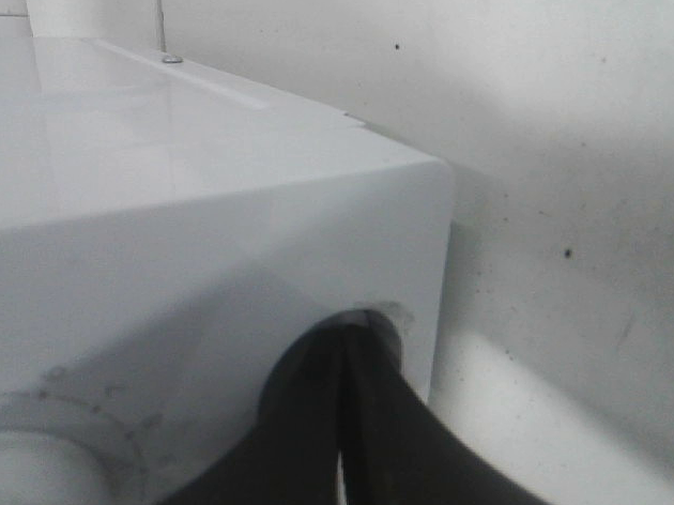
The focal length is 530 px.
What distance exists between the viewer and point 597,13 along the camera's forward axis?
9.5 centimetres

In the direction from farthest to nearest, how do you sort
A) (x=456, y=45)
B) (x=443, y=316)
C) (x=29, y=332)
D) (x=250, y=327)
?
(x=443, y=316) > (x=456, y=45) > (x=250, y=327) > (x=29, y=332)

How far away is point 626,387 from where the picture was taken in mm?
106

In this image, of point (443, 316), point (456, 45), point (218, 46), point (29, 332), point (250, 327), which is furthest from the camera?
point (218, 46)

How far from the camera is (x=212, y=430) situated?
0.096 metres

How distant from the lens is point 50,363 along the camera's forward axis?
76 millimetres

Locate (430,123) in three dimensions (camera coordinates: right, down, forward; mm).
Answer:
(24, -33, 136)

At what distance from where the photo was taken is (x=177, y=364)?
3.43 inches

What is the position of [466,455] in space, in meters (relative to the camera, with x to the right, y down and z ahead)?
(0.017, 0.027, 0.072)

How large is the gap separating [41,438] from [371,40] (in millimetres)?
123

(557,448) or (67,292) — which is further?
(557,448)

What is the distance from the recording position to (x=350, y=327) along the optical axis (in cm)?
10.6

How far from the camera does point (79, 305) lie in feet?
0.246

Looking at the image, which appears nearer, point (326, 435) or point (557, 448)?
point (326, 435)

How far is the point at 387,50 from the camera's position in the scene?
0.144 meters

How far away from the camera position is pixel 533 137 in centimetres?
11.1

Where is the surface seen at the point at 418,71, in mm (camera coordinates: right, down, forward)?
(21, -47, 136)

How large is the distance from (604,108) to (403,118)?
0.057 meters

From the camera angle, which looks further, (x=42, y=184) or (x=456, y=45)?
(x=456, y=45)

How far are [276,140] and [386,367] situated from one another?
0.052m

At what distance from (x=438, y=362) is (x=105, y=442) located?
0.308 ft

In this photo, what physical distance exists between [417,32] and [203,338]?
0.093m

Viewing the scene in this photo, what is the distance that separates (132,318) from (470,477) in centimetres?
5.1
